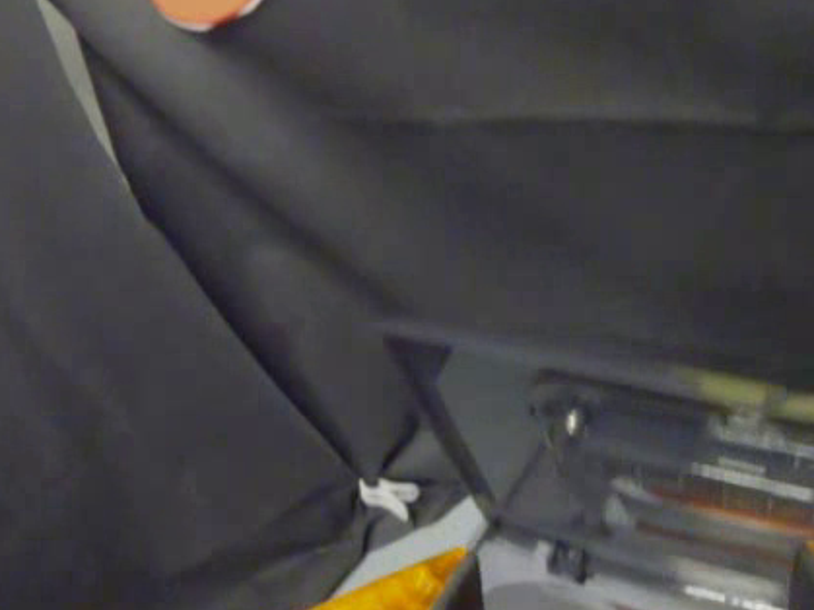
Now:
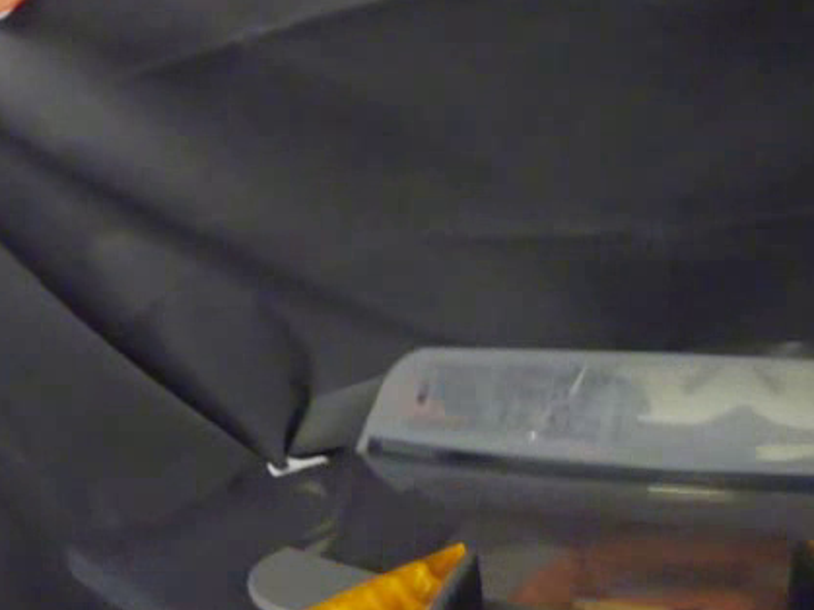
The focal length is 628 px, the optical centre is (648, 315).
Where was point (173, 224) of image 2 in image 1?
[334, 258]
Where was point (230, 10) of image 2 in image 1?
[430, 92]
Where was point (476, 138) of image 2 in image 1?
[637, 254]
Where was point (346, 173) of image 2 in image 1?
[511, 257]
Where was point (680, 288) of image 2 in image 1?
hidden
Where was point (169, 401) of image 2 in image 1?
[284, 406]
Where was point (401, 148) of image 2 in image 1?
[566, 248]
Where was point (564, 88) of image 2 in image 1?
[724, 227]
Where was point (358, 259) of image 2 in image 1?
[503, 329]
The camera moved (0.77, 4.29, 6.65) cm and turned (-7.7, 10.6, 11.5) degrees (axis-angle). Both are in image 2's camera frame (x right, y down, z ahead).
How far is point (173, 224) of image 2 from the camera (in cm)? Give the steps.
Match in image 1: (334, 258)
Lens distortion: too large to triangulate
Estimated depth ~ 57.4 cm
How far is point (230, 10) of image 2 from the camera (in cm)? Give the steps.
Match in image 1: (430, 92)
Lens distortion: too large to triangulate
Estimated depth ~ 35.6 cm
